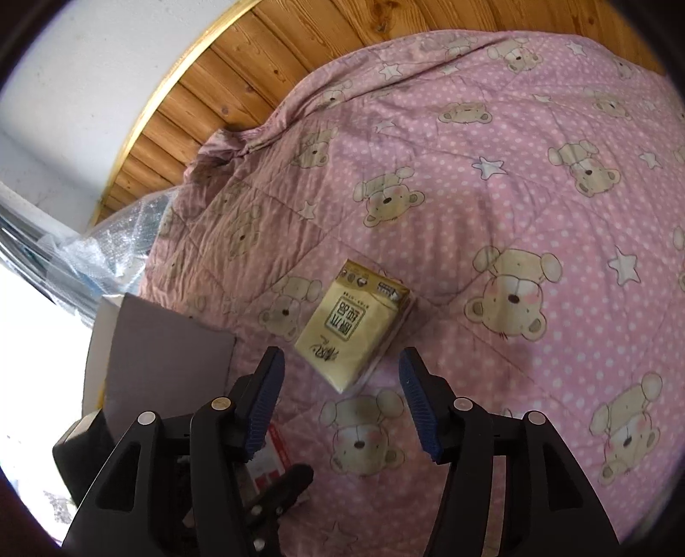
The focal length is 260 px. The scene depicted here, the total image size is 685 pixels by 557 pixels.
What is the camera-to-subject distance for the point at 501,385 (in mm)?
118

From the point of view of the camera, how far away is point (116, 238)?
548 mm

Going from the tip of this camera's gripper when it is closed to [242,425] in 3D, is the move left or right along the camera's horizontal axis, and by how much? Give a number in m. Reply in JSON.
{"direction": "left", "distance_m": 0.031}

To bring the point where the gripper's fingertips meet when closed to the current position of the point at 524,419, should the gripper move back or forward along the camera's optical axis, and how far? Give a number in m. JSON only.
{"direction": "back", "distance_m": 0.067}

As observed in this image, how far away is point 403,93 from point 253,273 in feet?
0.89

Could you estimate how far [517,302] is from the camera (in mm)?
129

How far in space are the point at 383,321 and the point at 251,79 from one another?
40.2 cm

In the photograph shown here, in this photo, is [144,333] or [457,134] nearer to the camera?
[144,333]

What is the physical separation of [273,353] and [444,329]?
0.331ft

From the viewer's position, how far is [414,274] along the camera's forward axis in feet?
0.57

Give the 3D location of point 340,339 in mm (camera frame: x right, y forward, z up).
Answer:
(1, 158, -33)

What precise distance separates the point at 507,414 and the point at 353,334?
4.05 inches

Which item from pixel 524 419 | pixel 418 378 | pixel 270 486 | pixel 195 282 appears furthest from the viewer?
pixel 195 282

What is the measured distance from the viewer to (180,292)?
1.112 feet

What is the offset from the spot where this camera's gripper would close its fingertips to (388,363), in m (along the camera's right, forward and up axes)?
(0.030, 0.031, -0.014)

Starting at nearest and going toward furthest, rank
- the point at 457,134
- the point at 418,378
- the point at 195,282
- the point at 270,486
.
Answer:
the point at 418,378 < the point at 270,486 < the point at 457,134 < the point at 195,282

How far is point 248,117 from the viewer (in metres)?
0.37

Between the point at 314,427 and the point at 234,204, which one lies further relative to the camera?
the point at 234,204

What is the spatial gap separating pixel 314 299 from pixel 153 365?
150mm

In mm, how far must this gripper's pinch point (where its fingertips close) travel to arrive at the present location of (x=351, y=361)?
22

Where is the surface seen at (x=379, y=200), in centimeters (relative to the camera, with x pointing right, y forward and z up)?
(3.4, 21.7, 7.1)

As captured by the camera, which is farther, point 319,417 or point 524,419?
point 319,417

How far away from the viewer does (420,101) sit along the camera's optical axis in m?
0.23

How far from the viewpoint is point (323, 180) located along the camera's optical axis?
0.26 metres

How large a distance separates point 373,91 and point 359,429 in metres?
0.37

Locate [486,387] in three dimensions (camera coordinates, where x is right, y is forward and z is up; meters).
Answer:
(0.082, 0.122, -0.057)

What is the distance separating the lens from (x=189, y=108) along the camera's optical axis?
33.8cm
